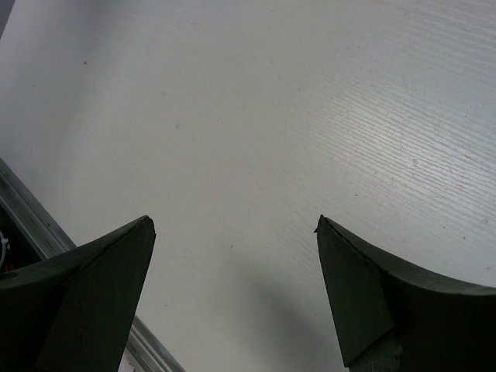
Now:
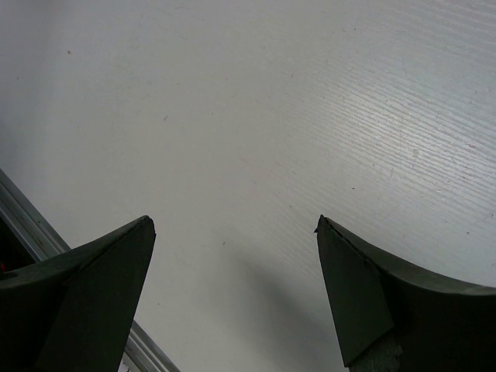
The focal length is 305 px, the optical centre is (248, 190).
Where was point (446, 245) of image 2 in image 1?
[443, 249]
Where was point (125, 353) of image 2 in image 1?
[130, 354]
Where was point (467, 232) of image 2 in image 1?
[464, 238]
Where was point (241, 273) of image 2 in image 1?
[247, 276]
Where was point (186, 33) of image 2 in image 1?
[199, 47]
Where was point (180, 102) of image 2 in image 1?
[191, 112]
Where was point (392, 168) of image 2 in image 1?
[393, 176]
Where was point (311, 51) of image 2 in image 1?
[318, 66]
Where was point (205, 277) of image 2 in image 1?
[212, 279]
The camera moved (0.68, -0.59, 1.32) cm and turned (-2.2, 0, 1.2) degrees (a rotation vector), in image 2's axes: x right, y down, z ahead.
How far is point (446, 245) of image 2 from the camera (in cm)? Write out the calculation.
In image 1: (443, 249)
Lens distortion: small
Without the rotation = (443, 249) rotated by (2.2, 0, -1.2) degrees = (443, 233)
Shift in y = 233 − 245 = -12 px
Pixels from centre = 233 − 190 = 43 px
Depth = (focal length × move down − pixels from centre × move ahead) / shift = (305 × (-0.59) − 43 × 1.32) / (-12) = (-179.95 − 56.76) / (-12) = -236.71 / (-12) = 19.7 cm
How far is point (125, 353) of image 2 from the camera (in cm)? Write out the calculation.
In image 1: (130, 354)
Lens distortion: small
Without the rotation = (130, 354) rotated by (2.2, 0, -1.2) degrees = (136, 342)
Shift in x = 136 − 125 = 11 px
Pixels from centre = 136 − 248 = -112 px
Depth = (focal length × move right − pixels from centre × move ahead) / shift = (305 × 0.68 − (-112) × 1.32) / 11 = (207.4 − (-147.84)) / 11 = 355.24 / 11 = 32.3 cm
